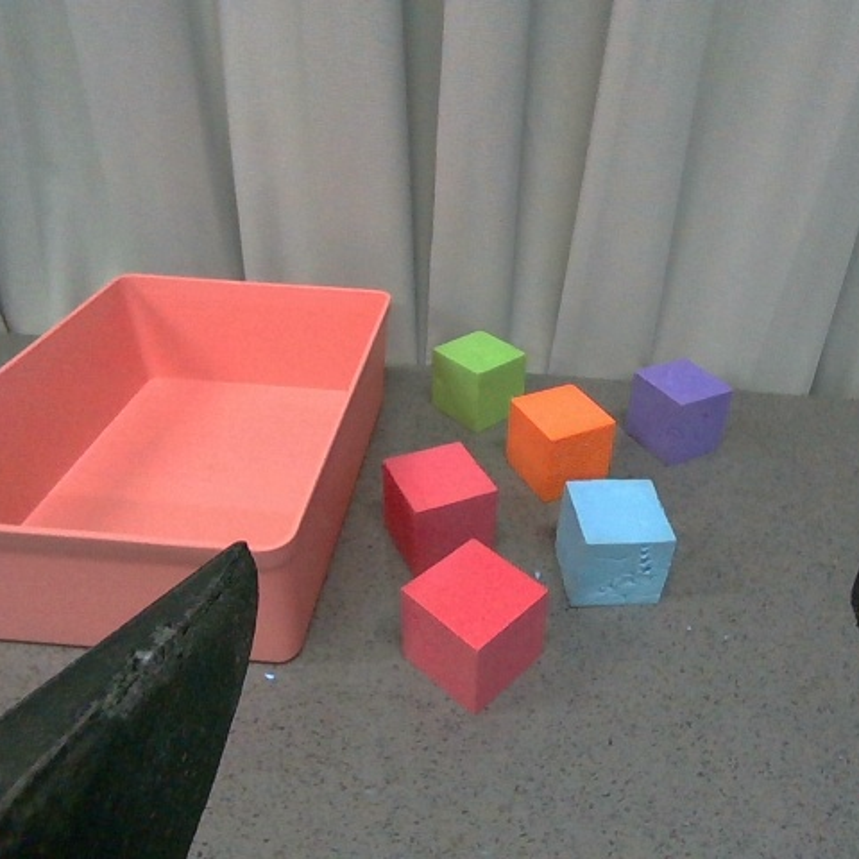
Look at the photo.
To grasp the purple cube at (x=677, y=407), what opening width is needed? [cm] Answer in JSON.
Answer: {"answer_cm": 8.0}
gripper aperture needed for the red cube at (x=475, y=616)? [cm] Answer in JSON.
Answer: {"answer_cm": 7.9}
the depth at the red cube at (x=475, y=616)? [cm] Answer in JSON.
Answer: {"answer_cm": 37.6}
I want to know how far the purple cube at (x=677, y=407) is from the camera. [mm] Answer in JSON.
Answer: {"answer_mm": 571}
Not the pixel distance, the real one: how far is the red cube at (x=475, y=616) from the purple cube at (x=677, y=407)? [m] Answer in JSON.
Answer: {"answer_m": 0.279}
